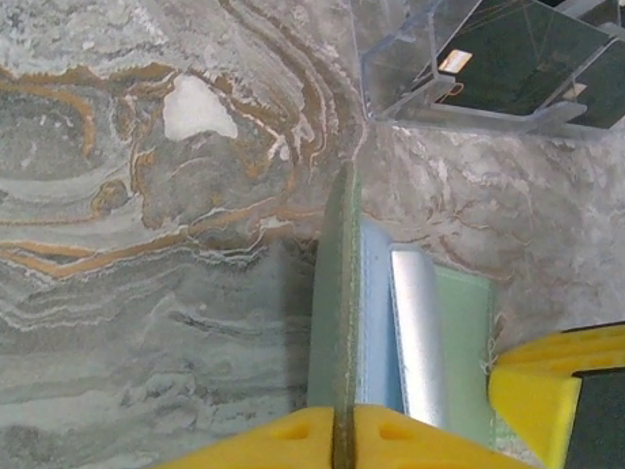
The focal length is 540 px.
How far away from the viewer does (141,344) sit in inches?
5.03

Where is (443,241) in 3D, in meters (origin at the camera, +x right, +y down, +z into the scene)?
(0.051, 0.003, 0.204)

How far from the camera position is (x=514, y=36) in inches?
7.02

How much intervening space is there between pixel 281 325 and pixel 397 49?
0.318 feet

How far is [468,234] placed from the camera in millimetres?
215

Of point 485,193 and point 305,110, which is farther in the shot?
point 485,193

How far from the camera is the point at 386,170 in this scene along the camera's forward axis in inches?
7.40

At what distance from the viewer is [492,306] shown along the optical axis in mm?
216

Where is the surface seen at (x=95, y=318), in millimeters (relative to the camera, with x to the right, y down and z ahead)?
(-49, 19, 122)

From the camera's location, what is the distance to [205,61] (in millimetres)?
147

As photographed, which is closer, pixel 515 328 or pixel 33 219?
pixel 33 219

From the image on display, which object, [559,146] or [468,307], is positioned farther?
[559,146]

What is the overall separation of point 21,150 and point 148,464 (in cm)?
7.6

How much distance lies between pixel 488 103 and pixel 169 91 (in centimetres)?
12.5

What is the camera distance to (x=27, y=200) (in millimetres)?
116

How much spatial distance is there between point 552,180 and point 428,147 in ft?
0.32

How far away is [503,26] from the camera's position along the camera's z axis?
171mm
